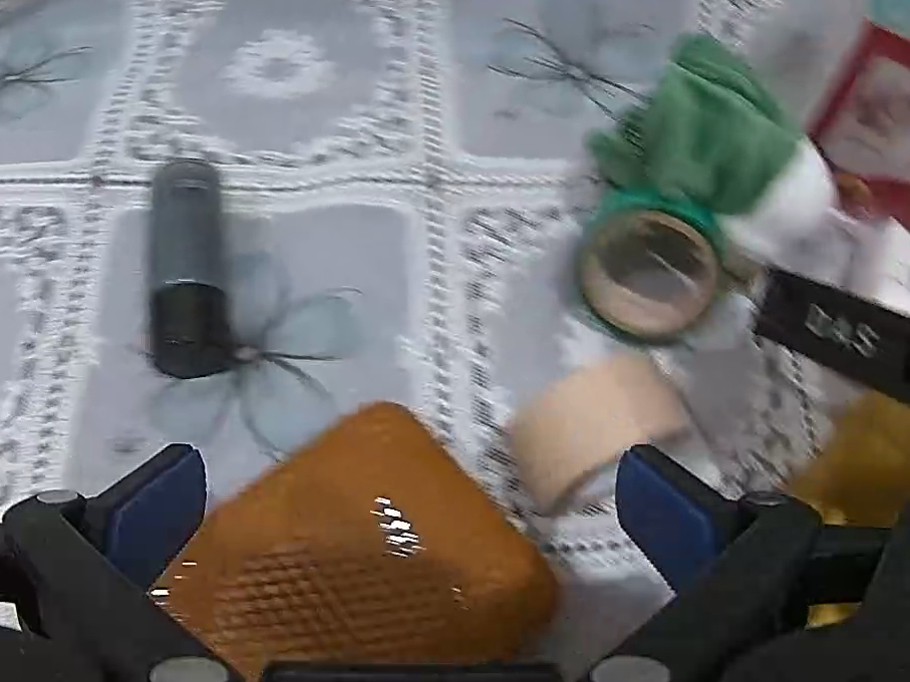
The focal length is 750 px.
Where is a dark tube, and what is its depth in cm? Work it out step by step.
Pixel: (187, 271)
Opposite edges: (148, 270), (227, 268)
Apparent size = sqrt((227 - 148)**2 + (270 - 268)**2) = 79 px
Physical size ~ 2.5 cm
Depth = focal length * physical size / apparent size = 750 * 2.5 / 79 = 23.7 cm
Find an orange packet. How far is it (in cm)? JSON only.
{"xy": [357, 562], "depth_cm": 18.1}
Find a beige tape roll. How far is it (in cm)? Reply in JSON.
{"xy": [593, 431], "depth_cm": 18.1}
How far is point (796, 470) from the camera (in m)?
0.217
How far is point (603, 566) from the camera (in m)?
0.200
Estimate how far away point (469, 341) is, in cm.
23.9
